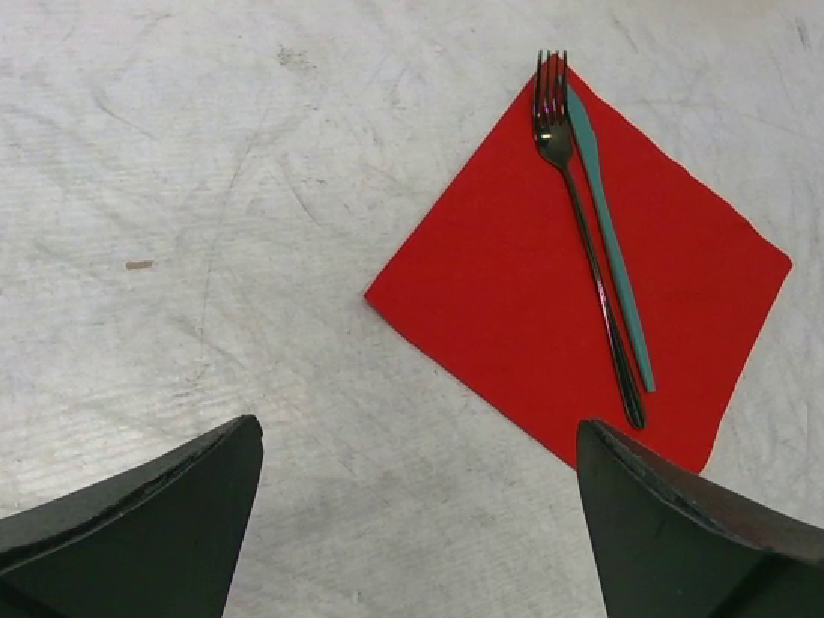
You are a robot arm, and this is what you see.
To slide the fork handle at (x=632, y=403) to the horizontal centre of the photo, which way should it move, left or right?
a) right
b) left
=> b
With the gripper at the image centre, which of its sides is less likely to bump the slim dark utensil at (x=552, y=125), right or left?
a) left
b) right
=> a
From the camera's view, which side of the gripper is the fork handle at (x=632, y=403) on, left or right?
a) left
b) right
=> b
